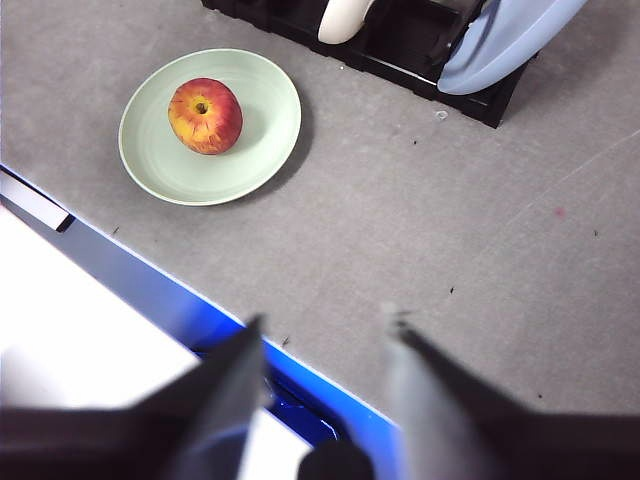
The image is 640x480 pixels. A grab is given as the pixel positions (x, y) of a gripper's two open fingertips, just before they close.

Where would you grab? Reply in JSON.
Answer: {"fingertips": [[169, 141], [247, 101]]}

